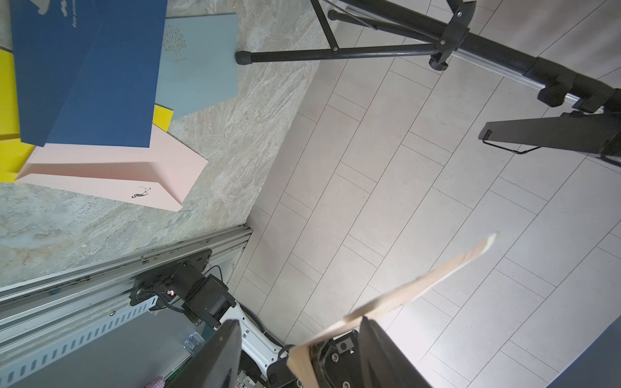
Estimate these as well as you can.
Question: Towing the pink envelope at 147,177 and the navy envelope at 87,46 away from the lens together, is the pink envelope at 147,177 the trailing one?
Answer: no

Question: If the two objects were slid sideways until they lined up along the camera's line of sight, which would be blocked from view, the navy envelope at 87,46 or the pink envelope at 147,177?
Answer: the pink envelope

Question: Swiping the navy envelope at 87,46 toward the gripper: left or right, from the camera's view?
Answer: right

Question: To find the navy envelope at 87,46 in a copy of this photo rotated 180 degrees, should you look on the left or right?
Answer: right

